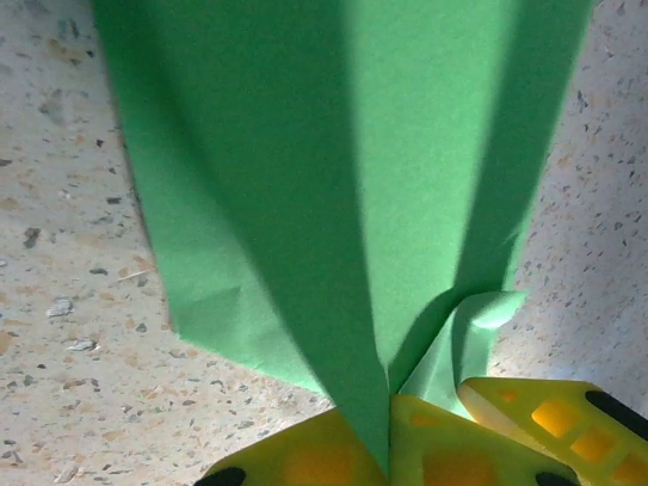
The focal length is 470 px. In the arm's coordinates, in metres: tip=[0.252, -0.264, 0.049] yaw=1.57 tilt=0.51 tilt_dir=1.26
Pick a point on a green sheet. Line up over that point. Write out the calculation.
Green sheet: at (338, 125)
Going straight down, the gripper lands at: (322, 311)
Gap right in the image ≈ 0.008 m
Gap up in the image ≈ 0.047 m
Image right, in the arm's axes = (cos(yaw), sin(yaw)) = (cos(1.57), sin(1.57)) = (0.001, 1.000)
Image up, in the arm's axes = (-sin(yaw), cos(yaw)) = (-1.000, 0.001)
Move = gap right × image right + gap up × image up = 0.008 × (0.001, 1.000) + 0.047 × (-1.000, 0.001) = (-0.047, 0.008) m
Goal = tip + move = (0.252, -0.264) + (-0.047, 0.008) = (0.205, -0.256) m
Length of the move = √((-0.047)² + 0.008²) = 0.048 m
Lined up before moving (within 0.02 m)? 0.048 ≥ 0.02, so no
